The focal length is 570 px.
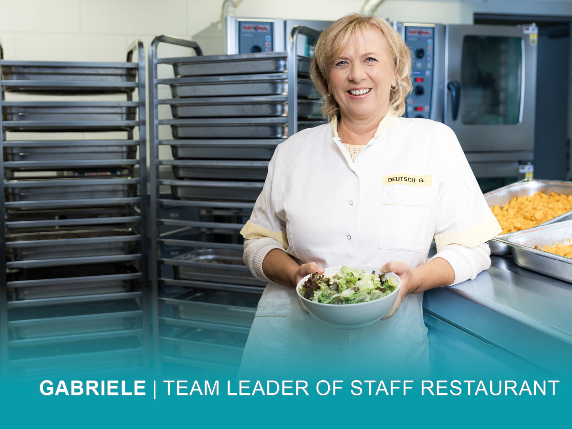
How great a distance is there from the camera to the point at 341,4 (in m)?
4.41

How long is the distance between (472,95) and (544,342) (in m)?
3.12

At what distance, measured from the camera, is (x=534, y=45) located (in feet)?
12.8

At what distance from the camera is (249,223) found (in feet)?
5.28

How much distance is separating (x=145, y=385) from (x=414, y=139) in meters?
0.96

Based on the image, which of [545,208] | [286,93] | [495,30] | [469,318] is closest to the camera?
[469,318]

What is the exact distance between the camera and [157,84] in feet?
9.88

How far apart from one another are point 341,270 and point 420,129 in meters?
0.44

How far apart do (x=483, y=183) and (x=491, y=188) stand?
0.08 m

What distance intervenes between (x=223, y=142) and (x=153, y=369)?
1.13 meters

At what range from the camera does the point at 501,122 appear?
3978mm

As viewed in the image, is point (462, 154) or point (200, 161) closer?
point (462, 154)

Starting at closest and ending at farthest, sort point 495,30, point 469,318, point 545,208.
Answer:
point 469,318 → point 545,208 → point 495,30

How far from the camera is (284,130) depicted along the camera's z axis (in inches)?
111

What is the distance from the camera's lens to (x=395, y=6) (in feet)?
14.7

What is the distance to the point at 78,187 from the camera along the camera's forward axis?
3083 millimetres

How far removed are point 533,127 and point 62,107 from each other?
120 inches

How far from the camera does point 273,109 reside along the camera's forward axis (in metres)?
2.79

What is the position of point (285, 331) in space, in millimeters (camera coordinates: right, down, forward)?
(-1, 296, 1451)

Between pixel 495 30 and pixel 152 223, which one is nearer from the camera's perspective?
pixel 152 223

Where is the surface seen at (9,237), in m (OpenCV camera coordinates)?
(-1.46, 0.12, 3.08)

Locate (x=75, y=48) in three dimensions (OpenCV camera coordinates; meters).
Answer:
(-1.45, -1.15, 3.99)

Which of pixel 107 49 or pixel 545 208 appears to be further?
pixel 107 49
